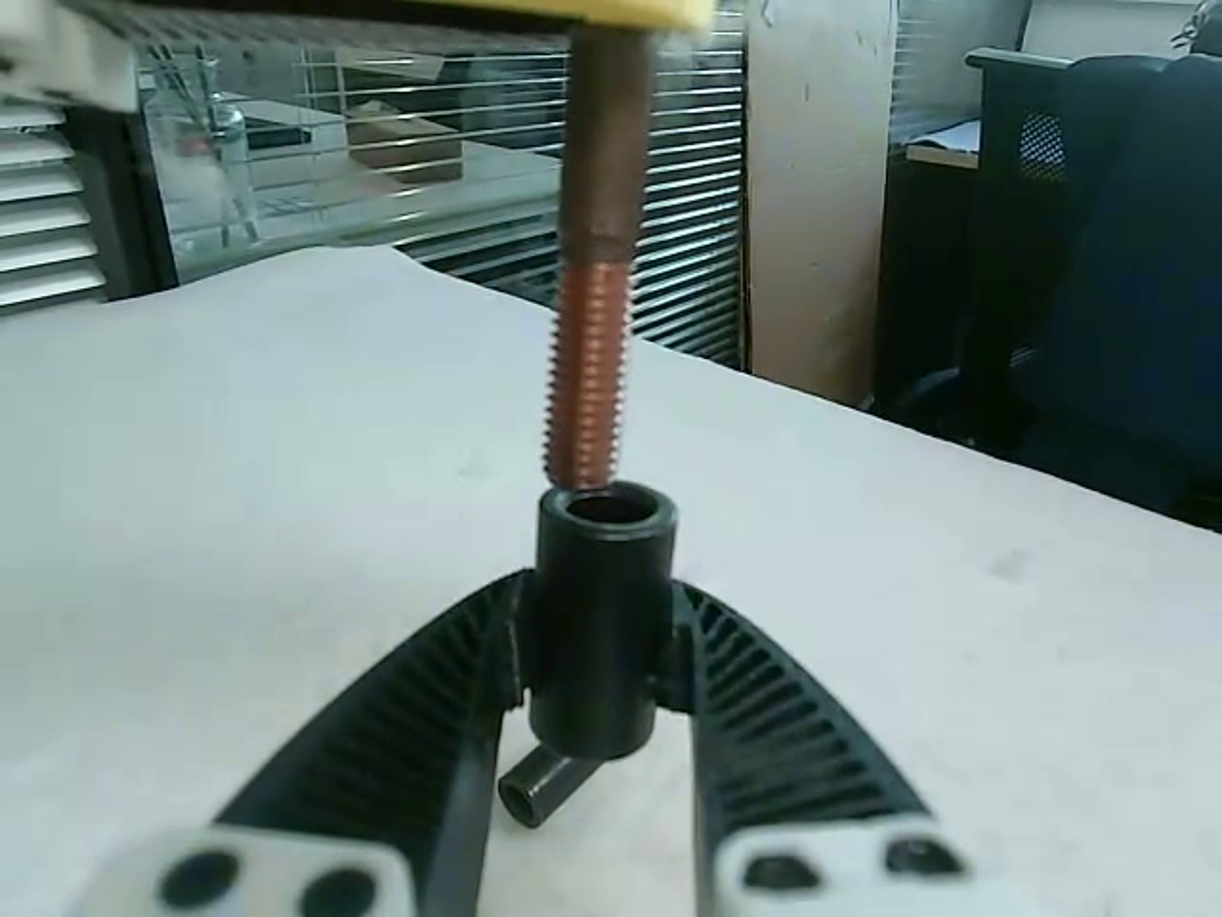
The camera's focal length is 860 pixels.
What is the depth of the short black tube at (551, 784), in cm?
27.7
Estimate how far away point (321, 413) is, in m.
0.52
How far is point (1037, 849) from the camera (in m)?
0.27
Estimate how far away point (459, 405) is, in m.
0.53
